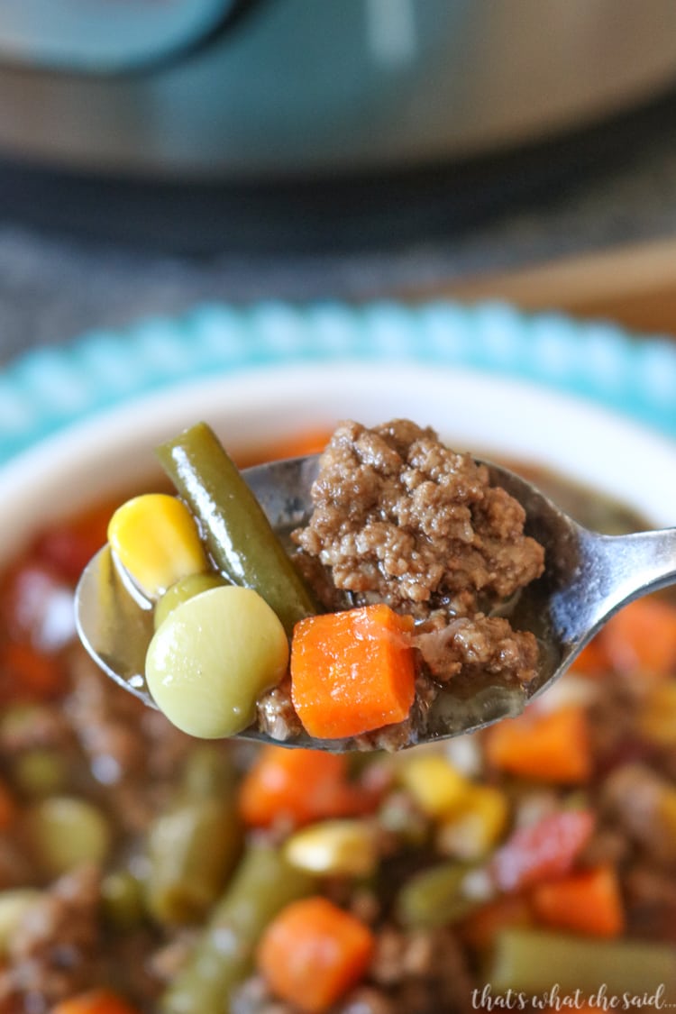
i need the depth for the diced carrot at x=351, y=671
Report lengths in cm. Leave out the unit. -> 14.3
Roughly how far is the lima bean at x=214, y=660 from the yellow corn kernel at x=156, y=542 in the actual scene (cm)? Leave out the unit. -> 1.6
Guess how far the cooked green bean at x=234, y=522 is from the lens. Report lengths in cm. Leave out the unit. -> 15.5
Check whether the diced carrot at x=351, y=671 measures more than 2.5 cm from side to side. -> Nope
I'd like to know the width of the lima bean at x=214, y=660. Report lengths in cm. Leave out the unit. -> 1.5
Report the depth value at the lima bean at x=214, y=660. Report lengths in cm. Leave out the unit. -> 14.6
